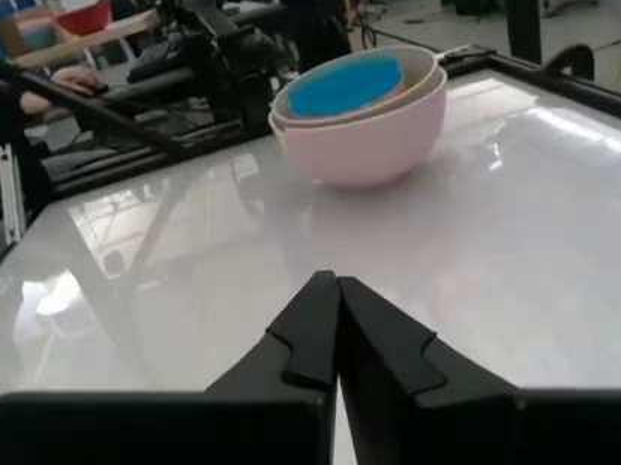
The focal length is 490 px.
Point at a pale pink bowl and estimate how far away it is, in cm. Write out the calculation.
Pixel: (356, 141)
Opposite edges: (290, 160), (443, 119)
Size in pixels = sqrt((443 - 290)^2 + (160 - 119)^2) = 158 px
Real size: about 15.0 cm
Depth = focal length * real size / size in pixels = 490 * 15.0 / 158 = 46.5 cm
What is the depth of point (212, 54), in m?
0.719
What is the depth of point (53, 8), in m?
1.762
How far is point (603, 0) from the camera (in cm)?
341.1
